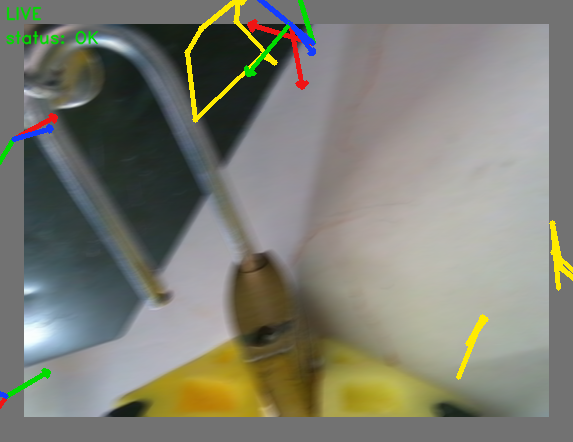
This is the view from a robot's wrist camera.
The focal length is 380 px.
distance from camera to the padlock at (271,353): 69 mm
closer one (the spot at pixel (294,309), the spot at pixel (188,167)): The spot at pixel (294,309)
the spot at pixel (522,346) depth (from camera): 69 mm
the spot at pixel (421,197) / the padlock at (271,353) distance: 44 mm
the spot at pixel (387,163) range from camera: 83 mm
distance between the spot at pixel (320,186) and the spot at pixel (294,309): 32 mm
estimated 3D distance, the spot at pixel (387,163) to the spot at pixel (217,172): 37 mm
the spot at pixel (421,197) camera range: 79 mm
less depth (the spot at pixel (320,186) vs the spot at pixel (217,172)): The spot at pixel (217,172)
